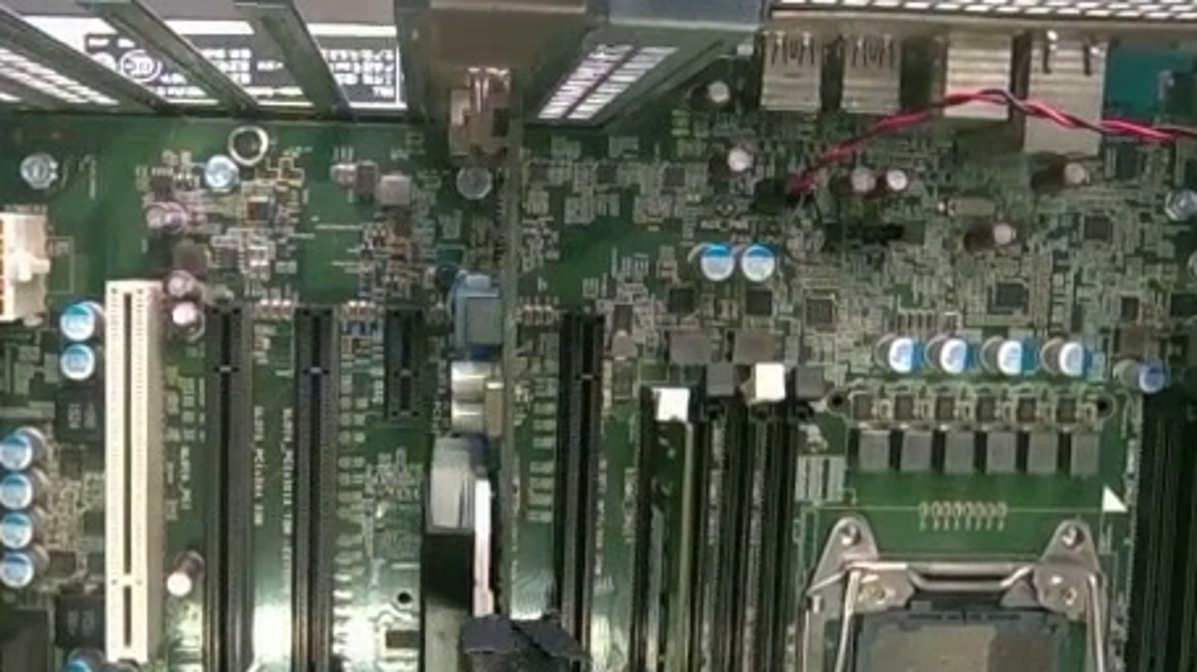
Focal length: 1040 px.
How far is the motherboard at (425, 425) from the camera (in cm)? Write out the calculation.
True span ≈ 27.4 cm
Opposite edges: (2, 398), (1139, 471)
Span in pixels = √((1139 - 2)² + (471 - 398)²) = 1139 px
Distance from the camera = focal length × true span / span in pixels = 1040 × 27.4 / 1139 = 25.0 cm
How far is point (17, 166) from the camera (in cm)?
23.7
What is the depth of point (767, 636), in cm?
24.8
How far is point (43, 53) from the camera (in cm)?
17.0
